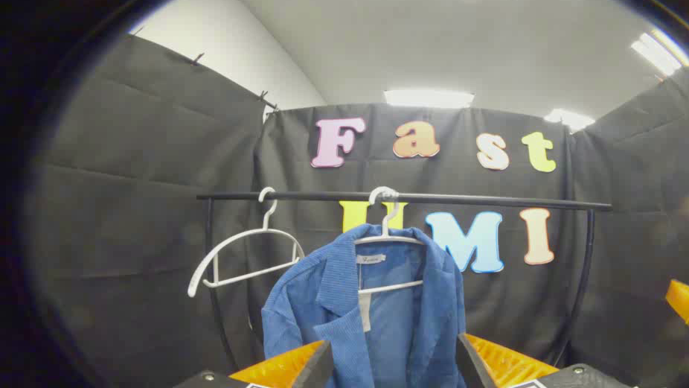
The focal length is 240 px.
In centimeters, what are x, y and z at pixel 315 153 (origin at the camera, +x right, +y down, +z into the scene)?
(-19.4, -29.8, 150.4)

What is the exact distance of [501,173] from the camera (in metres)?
1.214

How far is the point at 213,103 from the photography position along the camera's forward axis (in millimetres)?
1258

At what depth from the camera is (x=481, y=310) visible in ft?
3.300

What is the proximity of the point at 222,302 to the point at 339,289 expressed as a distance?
1.062 meters

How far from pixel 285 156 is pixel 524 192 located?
1541mm

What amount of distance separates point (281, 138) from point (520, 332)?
213.5 centimetres

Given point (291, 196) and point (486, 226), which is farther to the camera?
point (486, 226)

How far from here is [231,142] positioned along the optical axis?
139.9 centimetres

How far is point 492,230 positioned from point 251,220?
4.641 feet

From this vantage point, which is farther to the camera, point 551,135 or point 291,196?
point 551,135

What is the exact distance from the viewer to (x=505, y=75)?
1972 mm

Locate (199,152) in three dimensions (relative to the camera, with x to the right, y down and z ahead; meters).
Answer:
(-0.844, -0.290, 1.164)

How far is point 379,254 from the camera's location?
0.521 meters

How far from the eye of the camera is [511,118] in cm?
127.3

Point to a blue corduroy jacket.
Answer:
(382, 319)

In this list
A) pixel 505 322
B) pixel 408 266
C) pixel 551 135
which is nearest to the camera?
pixel 408 266

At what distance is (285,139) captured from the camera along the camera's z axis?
61.82 inches

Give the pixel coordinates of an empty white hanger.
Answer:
[244, 252]

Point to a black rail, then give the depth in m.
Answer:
[497, 202], 0.517 m
